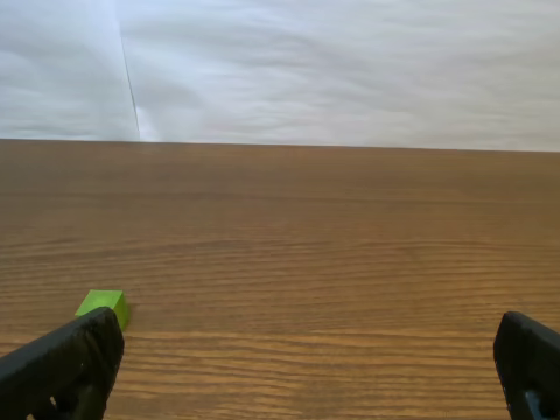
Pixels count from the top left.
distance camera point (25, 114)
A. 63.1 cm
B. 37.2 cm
A
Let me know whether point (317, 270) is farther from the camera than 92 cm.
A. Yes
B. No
B
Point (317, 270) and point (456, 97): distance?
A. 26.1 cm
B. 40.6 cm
B
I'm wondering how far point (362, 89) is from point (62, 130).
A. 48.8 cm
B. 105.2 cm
A
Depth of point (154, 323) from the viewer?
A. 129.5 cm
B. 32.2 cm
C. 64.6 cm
B
